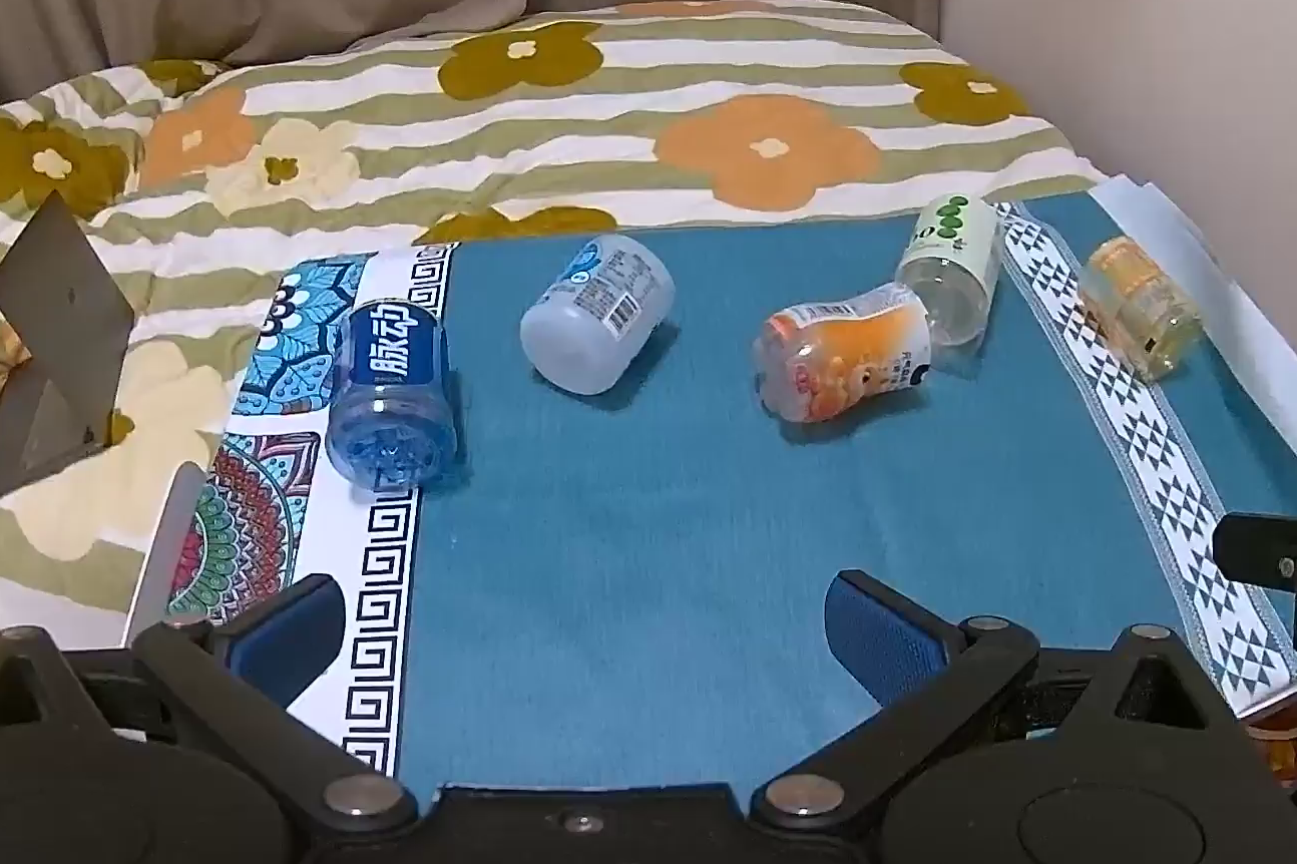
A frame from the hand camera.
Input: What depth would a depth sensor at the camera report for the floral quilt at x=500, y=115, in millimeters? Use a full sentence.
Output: The range from the camera to the floral quilt at x=500, y=115 is 1008 mm.
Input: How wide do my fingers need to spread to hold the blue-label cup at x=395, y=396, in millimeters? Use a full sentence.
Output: Width-wise, the blue-label cup at x=395, y=396 comes in at 59 mm.
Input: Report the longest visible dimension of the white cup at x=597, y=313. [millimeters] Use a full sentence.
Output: The span of the white cup at x=597, y=313 along its longest direction is 93 mm.
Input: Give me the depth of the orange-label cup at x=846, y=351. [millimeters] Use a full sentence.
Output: The orange-label cup at x=846, y=351 is at a depth of 352 mm.
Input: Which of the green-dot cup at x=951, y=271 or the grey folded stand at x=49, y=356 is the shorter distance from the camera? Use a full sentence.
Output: Out of the green-dot cup at x=951, y=271 and the grey folded stand at x=49, y=356, closest to the camera is the green-dot cup.
